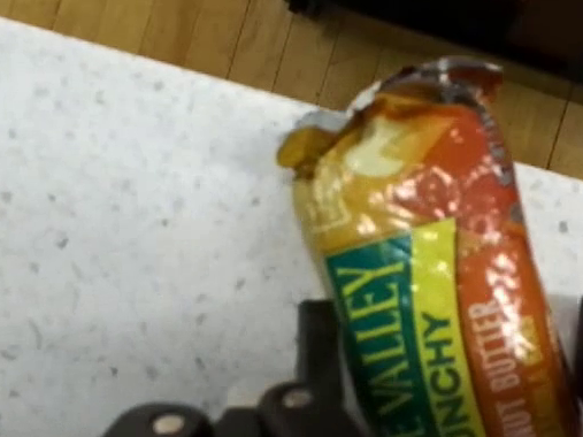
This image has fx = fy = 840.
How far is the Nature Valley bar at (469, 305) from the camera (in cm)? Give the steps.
True size ~ 3.7 cm
Edges: (340, 336), (542, 288)
Size in pixels = sqrt((542 - 340)**2 + (336 - 288)**2) = 208 px
Distance = focal length * true size / size in pixels = 840 * 3.7 / 208 = 14.9 cm
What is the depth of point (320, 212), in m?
0.156
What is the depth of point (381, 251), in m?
0.150
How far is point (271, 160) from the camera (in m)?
0.182
